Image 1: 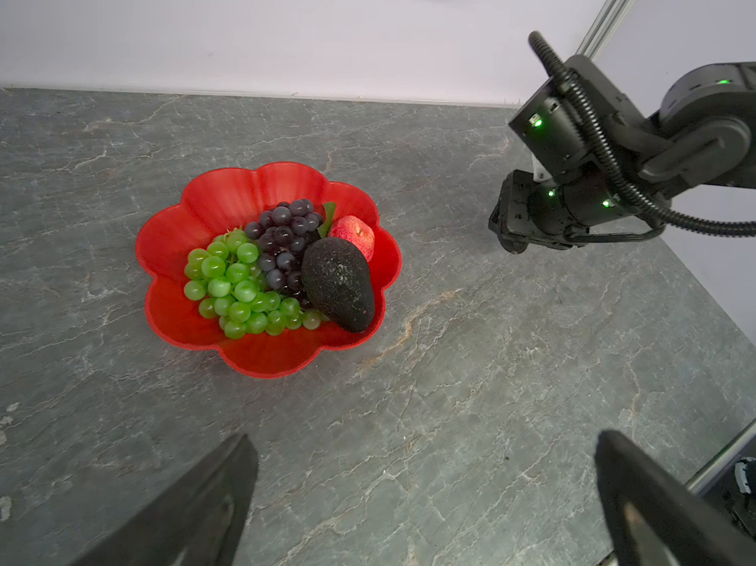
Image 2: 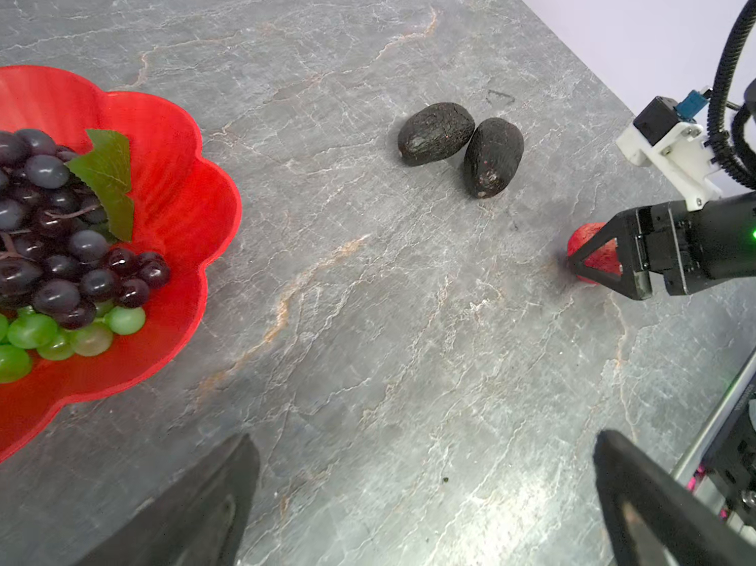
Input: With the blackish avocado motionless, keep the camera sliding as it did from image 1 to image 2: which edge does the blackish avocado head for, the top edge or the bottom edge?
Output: The top edge
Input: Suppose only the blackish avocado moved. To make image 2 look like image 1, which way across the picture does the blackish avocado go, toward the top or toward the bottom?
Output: Toward the bottom
